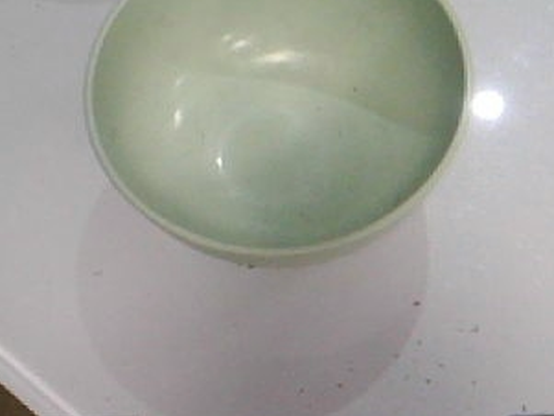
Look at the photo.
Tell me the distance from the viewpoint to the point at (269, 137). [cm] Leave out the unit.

35.9

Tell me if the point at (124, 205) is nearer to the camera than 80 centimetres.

yep

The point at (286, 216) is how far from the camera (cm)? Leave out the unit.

34.7

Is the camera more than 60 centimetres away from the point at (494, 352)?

nope

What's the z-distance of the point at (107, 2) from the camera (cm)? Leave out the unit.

40.9

